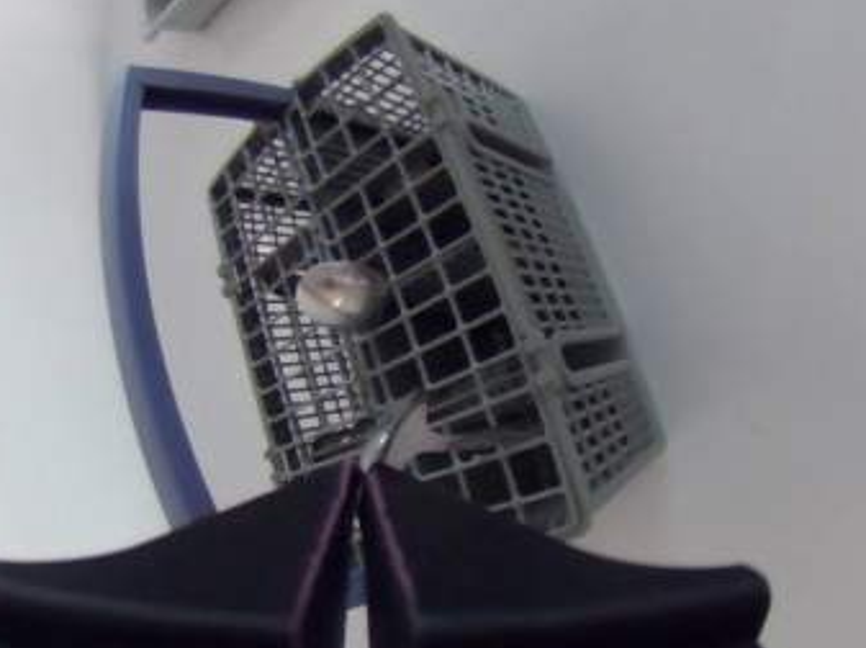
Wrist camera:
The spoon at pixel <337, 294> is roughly 0.034 meters across.
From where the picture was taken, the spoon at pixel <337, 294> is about 0.213 meters away.
